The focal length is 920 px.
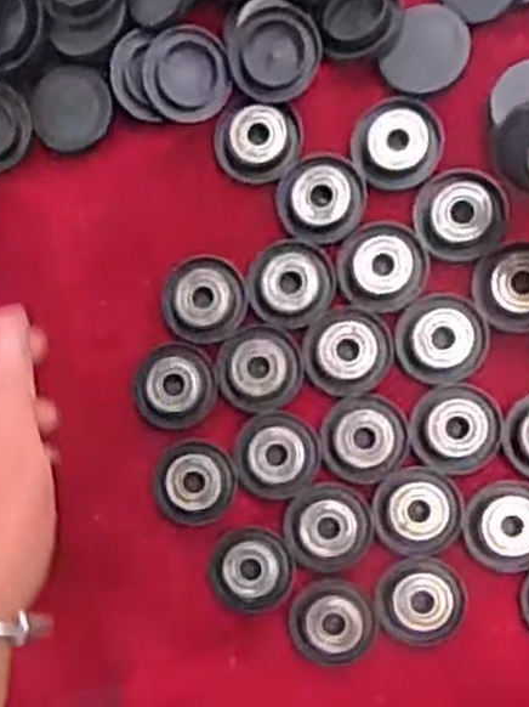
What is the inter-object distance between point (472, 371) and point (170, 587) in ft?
0.471

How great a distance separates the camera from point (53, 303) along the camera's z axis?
1.211ft

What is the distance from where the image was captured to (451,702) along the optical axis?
0.345m

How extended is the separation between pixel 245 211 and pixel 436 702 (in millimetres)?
205

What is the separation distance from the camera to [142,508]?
0.363 m

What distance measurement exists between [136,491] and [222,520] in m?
0.037

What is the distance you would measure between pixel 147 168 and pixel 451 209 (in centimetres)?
11.9

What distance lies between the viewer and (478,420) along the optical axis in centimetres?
34.8

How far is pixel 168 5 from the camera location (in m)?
0.359

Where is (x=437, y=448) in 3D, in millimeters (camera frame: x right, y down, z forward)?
(64, 36, 348)

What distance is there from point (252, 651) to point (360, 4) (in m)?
0.248

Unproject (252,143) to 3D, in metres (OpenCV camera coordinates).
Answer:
(-0.005, -0.079, 0.368)

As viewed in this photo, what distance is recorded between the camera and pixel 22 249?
37.4 cm

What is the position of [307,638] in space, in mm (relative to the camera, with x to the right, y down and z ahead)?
(17, 110, 346)

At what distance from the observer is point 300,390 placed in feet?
1.169

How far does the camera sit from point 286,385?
1.170 ft

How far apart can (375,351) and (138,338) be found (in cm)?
9.4

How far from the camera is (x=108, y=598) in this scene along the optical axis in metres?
0.355
